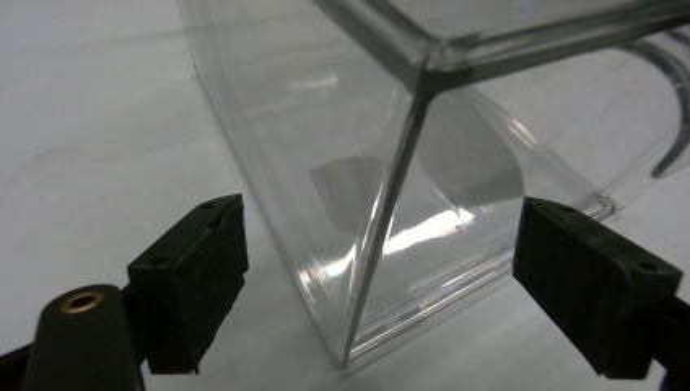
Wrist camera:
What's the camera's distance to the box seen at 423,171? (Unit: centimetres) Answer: About 17.6 centimetres from the camera.
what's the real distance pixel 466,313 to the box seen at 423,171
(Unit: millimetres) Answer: 71 millimetres
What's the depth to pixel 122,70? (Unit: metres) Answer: 0.207 metres, roughly.
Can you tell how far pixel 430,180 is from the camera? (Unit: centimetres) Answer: About 17.3 centimetres from the camera.
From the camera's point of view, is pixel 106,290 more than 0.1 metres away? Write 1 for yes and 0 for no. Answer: 0
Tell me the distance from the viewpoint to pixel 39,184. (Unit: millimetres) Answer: 153 millimetres from the camera.
